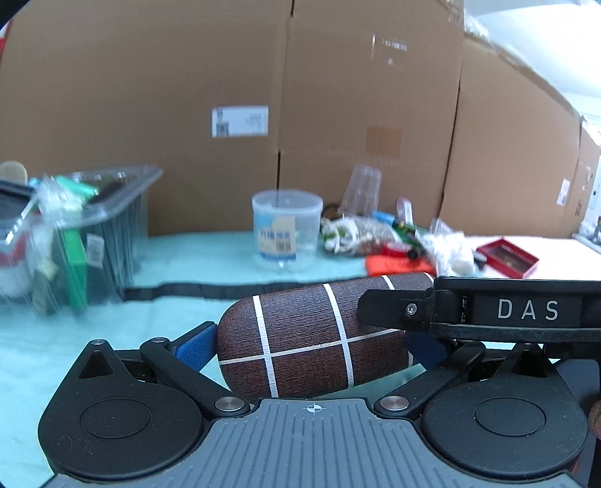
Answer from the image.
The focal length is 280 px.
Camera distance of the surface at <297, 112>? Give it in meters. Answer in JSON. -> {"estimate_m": 0.37}
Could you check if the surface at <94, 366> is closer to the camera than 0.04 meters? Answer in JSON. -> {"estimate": false}
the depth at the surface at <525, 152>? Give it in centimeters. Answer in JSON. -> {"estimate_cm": 52}
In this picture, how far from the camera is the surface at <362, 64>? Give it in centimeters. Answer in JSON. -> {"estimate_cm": 36}
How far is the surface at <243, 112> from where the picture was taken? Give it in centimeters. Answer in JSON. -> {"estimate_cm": 35}
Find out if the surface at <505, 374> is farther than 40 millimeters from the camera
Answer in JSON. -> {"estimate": true}
